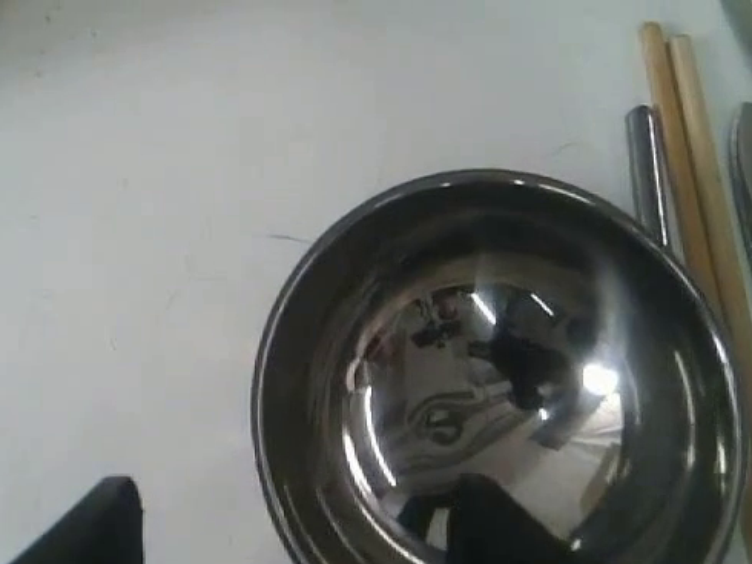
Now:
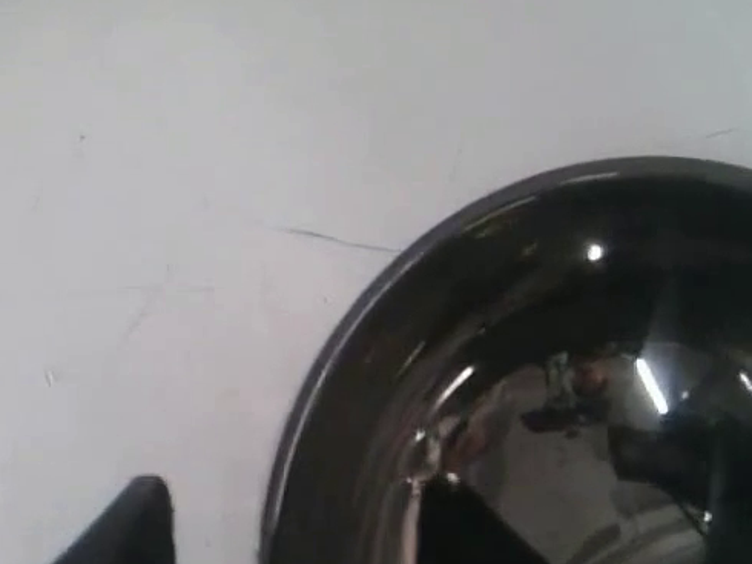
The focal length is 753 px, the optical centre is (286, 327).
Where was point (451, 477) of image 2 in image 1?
[373, 377]
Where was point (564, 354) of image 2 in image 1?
[429, 296]
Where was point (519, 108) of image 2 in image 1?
[423, 141]
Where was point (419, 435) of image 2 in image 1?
[347, 350]
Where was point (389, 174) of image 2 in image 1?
[334, 193]
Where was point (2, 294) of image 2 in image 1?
[75, 292]
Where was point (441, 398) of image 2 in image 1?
[358, 326]
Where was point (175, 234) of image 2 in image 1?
[189, 244]
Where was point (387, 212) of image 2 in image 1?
[334, 220]
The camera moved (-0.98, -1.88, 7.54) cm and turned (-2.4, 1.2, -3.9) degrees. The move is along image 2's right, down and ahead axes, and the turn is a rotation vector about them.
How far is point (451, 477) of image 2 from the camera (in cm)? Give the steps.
In image 1: (373, 377)
Lens distortion: small
Corrected for the turn = (373, 377) rotated by (2.4, -1.2, 3.9) degrees = (354, 351)
Parallax in y = 351 − 477 = -126 px
Pixels from centre = 351 − 327 = 24 px
Depth = (focal length × move down − pixels from centre × move ahead) ÷ parallax = (753 × (-1.88) − 24 × 7.54) ÷ (-126) = (-1415.64 − 180.96) ÷ (-126) = -1596.6 ÷ (-126) = 12.7 cm
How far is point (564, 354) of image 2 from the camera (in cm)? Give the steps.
In image 1: (429, 296)
Lens distortion: small
Corrected for the turn = (429, 296) rotated by (2.4, -1.2, 3.9) degrees = (416, 274)
Parallax in x = 416 − 564 = -148 px
Pixels from centre = 416 − 286 = 130 px
Depth = (focal length × move right − pixels from centre × move ahead) ÷ parallax = (753 × (-0.98) − 130 × 7.54) ÷ (-148) = (-737.94 − 980.2) ÷ (-148) = -1718.14 ÷ (-148) = 11.6 cm
